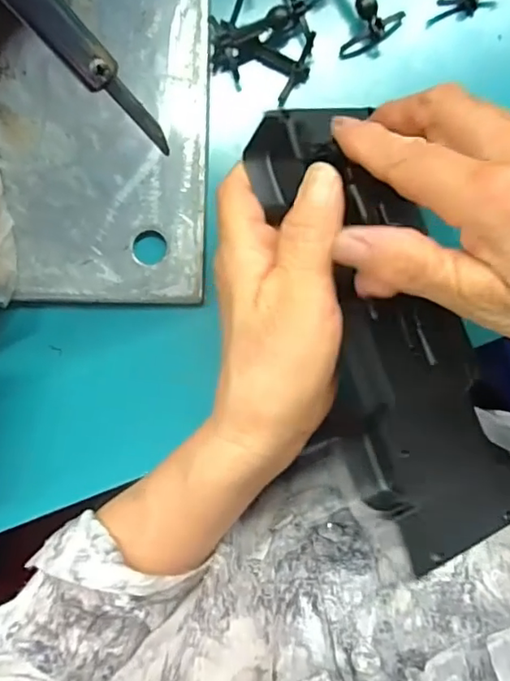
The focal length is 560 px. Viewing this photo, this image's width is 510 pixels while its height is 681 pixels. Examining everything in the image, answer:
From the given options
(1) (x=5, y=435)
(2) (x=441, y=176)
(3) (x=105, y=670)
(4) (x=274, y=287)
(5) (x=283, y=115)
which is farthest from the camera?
(1) (x=5, y=435)

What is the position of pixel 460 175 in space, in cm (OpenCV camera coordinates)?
(6.8, -5.5, 18.6)

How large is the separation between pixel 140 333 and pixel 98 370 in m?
0.031

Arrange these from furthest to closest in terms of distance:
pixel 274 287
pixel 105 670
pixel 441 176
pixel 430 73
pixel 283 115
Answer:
pixel 430 73 → pixel 105 670 → pixel 283 115 → pixel 274 287 → pixel 441 176

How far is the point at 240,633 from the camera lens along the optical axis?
240 mm

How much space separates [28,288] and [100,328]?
0.142ft

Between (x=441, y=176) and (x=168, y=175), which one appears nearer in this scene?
(x=441, y=176)

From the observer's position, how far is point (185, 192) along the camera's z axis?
0.285 m

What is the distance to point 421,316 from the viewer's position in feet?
0.808

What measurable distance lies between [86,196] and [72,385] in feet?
0.338

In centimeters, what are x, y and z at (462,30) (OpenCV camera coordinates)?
(28.4, -42.5, 75.9)

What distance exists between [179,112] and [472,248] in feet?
0.560

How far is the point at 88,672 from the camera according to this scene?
265mm

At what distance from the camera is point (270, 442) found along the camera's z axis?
0.736ft

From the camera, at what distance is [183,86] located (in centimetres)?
28.4

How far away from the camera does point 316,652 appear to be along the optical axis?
21.8 centimetres

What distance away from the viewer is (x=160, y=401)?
311 mm

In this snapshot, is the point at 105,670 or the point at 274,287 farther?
the point at 105,670

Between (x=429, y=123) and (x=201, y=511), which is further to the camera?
(x=201, y=511)

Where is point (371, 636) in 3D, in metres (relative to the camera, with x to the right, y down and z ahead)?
(0.046, 0.118, 0.227)

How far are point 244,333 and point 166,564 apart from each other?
0.122 metres

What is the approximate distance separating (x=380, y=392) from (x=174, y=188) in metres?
0.148

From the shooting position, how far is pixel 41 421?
30.2 cm
